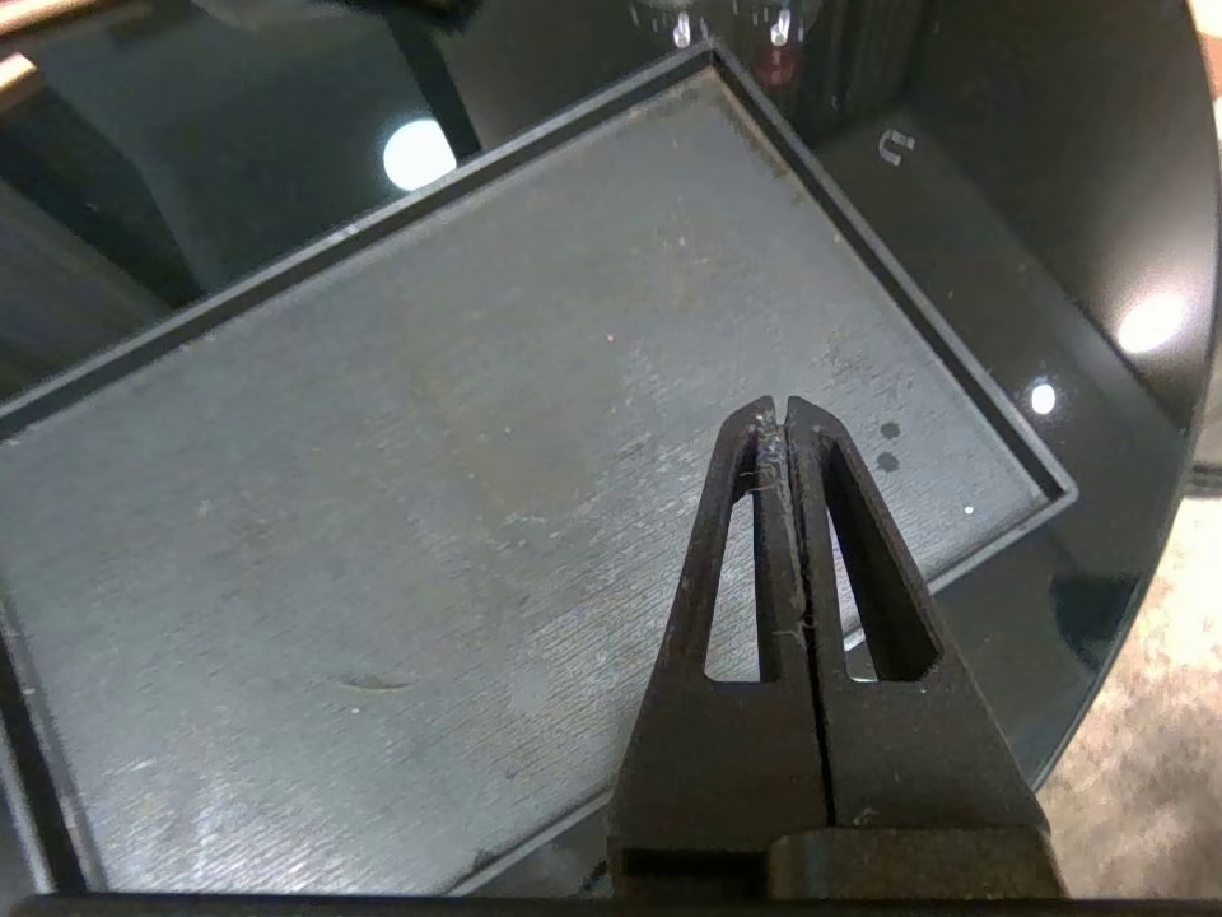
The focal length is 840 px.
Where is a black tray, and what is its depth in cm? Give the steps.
Position in the image: (309, 533)
Edges: (1, 769), (917, 292)
Size in pixels = √((917 − 1)² + (769 − 292)²) = 1033 px
Real size ≈ 34.9 cm
Depth = focal length × real size / size in pixels = 840 × 34.9 / 1033 = 28.4 cm
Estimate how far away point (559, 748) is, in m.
0.27
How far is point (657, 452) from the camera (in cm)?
30.1
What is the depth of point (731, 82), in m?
0.35
